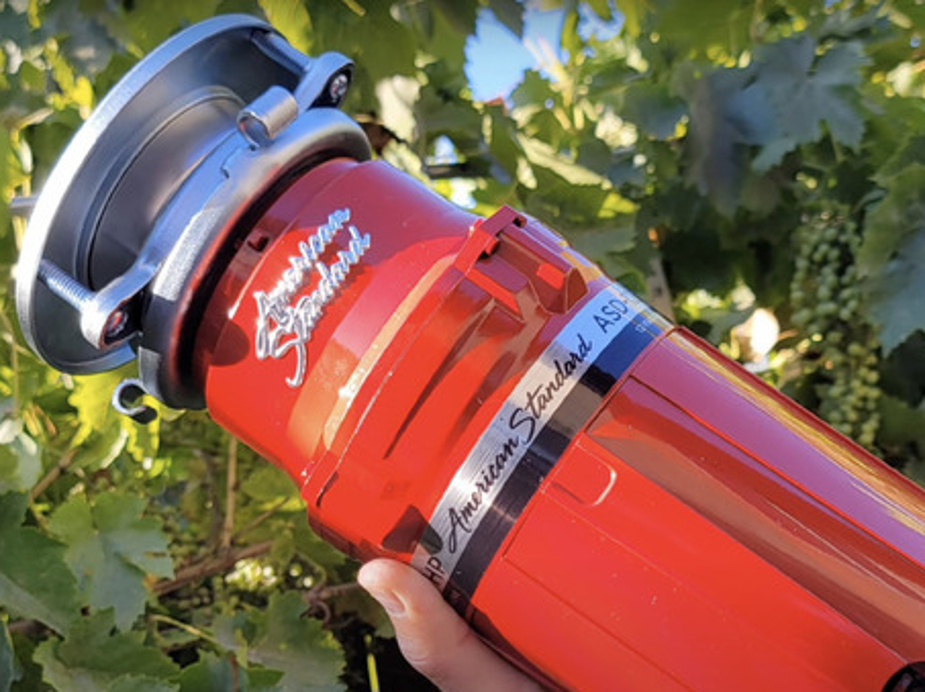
Operator: How long is the silver metal mounting flange at column 170, row 196 physically, in cm?
Robot: Estimated 12.1 cm.
